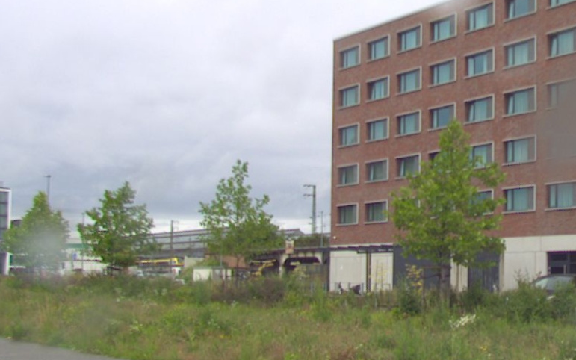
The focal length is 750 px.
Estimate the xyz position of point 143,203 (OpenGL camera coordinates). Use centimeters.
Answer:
(-662, -112, -3681)

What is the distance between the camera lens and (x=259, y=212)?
93.5 feet

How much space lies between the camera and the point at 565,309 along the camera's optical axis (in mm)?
16835

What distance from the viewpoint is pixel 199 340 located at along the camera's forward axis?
558 inches

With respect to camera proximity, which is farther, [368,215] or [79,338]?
[368,215]

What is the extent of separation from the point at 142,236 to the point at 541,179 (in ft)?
76.7

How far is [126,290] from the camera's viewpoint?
3197 cm

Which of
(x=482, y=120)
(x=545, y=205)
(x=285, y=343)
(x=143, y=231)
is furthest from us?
(x=482, y=120)

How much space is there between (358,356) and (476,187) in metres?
8.85

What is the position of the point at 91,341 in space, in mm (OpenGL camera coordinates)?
(-3802, -3116, -15277)

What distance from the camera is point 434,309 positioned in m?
17.5

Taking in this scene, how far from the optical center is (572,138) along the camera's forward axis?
42.0 m

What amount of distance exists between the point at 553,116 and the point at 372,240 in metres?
17.2

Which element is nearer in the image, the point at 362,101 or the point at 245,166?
the point at 245,166

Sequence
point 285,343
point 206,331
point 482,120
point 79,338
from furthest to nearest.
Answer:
1. point 482,120
2. point 79,338
3. point 206,331
4. point 285,343

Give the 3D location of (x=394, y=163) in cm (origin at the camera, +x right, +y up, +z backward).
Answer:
(778, 125, -5395)

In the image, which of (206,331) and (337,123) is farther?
(337,123)

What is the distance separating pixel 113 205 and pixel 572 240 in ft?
82.0

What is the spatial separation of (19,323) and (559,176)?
3308 cm

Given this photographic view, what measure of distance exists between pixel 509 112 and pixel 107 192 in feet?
81.5

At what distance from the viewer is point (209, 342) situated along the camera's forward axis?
13.7 m

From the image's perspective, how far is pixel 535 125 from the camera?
145 feet

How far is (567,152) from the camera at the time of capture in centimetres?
4204
